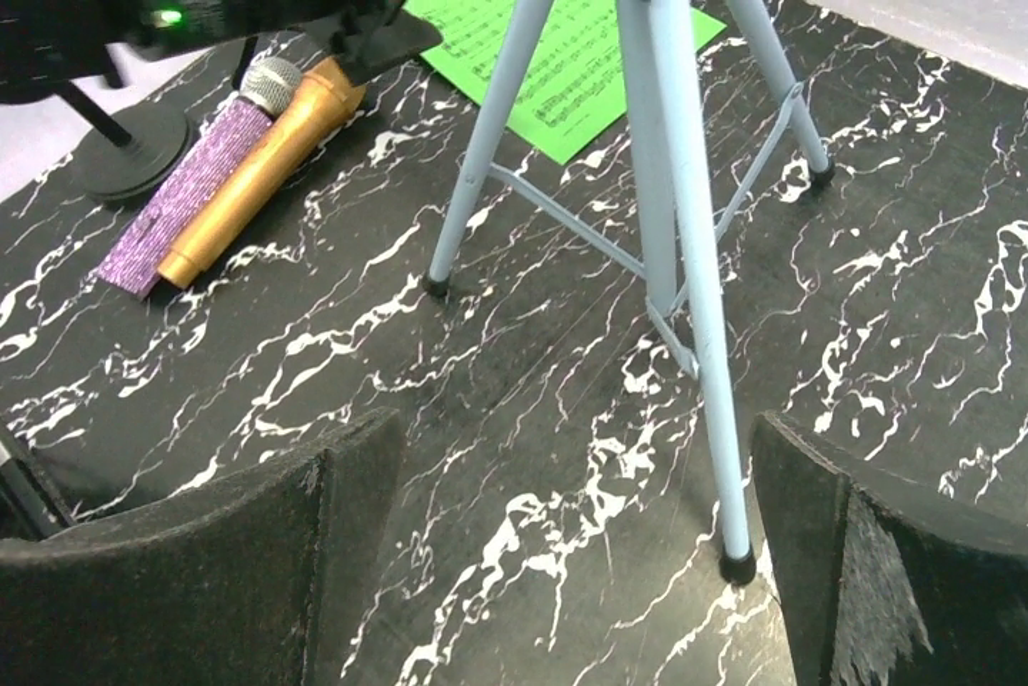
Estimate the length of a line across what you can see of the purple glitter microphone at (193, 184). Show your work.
True size ≈ 23.1 cm
Opposite edges: (118, 286), (285, 61)
Size in the image = √((285 - 118)² + (286 - 61)²) = 280 px
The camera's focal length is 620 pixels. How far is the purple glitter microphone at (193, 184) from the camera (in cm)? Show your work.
Depth = focal length × true size / size in the image = 620 × 23.1 / 280 = 51.1 cm
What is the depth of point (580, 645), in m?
0.353
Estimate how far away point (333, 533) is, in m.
0.110
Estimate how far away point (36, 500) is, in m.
0.428
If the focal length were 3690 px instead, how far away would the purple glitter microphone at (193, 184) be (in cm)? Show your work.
Depth = focal length × true size / size in the image = 3690 × 23.1 / 280 = 304.4 cm
